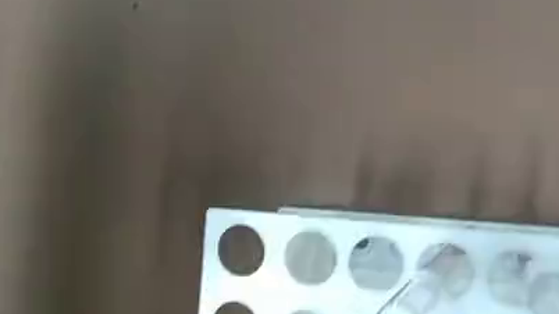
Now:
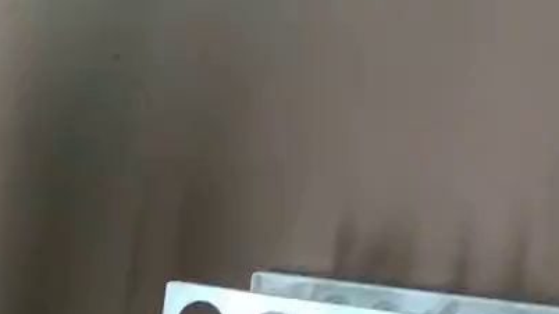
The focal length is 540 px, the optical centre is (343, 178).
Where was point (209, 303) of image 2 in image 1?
[247, 226]
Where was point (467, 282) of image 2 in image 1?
[483, 207]
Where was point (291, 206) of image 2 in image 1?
[312, 142]
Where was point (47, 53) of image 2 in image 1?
[66, 4]
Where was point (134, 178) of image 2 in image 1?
[159, 123]
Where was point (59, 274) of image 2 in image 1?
[92, 217]
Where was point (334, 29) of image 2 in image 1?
out of view
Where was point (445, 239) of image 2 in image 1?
[461, 168]
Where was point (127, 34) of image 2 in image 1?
out of view
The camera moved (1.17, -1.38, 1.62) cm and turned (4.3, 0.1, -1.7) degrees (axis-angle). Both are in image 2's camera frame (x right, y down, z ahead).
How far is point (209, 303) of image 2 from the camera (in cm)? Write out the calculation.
Same point in image 1: (247, 226)
Lens distortion: small
With the camera's turn undone = (247, 226) rotated by (-4.3, -0.1, 1.7) degrees = (243, 264)
Disparity in y = 264 − 303 = -39 px
Pixels from centre = 264 − 178 = 86 px
Depth = (focal length × move down − pixels from centre × move ahead) ÷ disparity = (540 × (-1.38) − 86 × 1.62) ÷ (-39) = (-745.2 − 139.32) ÷ (-39) = -884.52 ÷ (-39) = 22.7 cm
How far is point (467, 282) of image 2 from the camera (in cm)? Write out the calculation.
Same point in image 1: (483, 207)
Lens distortion: small
With the camera's turn undone = (483, 207) rotated by (-4.3, -0.1, 1.7) degrees = (481, 252)
Disparity in y = 252 − 282 = -30 px
Pixels from centre = 252 − 178 = 74 px
Depth = (focal length × move down − pixels from centre × move ahead) ÷ disparity = (540 × (-1.38) − 74 × 1.62) ÷ (-30) = (-745.2 − 119.88) ÷ (-30) = -865.08 ÷ (-30) = 28.8 cm
